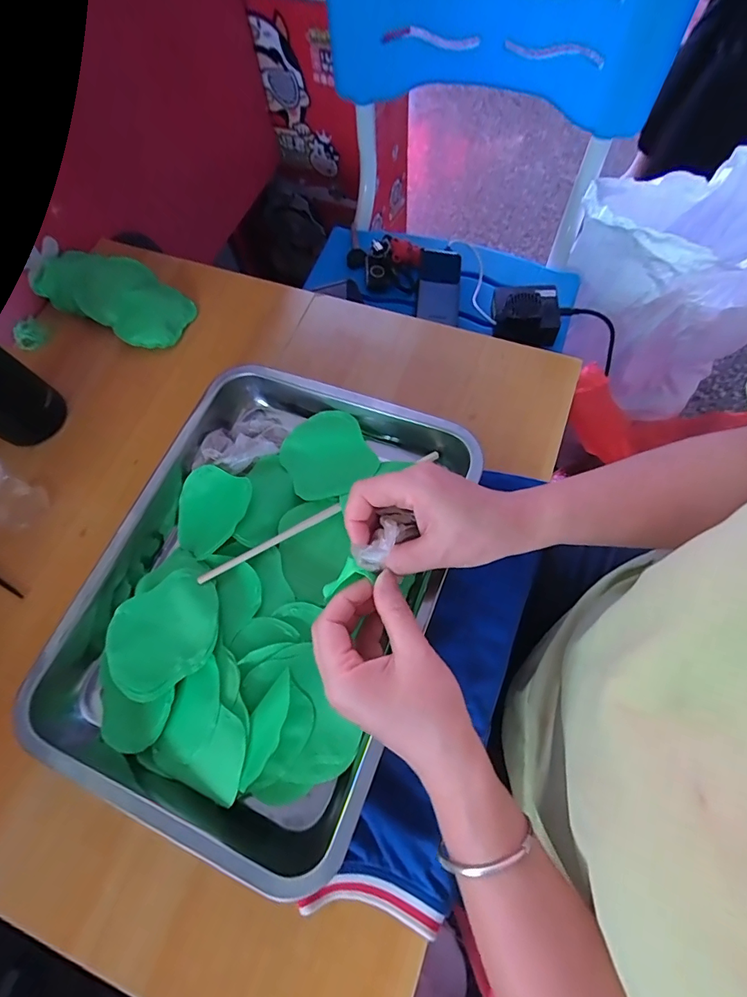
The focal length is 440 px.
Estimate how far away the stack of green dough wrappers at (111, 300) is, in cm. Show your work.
Endpoints: (32, 251), (188, 327)
Real size ≈ 20.3 cm
Size in the image = sqrt((188 - 32)^2 + (327 - 251)^2) = 174 px
Distance from the camera = focal length * real size / size in the image = 440 * 20.3 / 174 = 51.3 cm
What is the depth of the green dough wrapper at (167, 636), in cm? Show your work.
Endpoints: (109, 671), (218, 597)
Real size ≈ 10.1 cm
Size in the image = sqrt((218 - 109)^2 + (671 - 597)^2) = 132 px
Distance from the camera = focal length * real size / size in the image = 440 * 10.1 / 132 = 33.7 cm
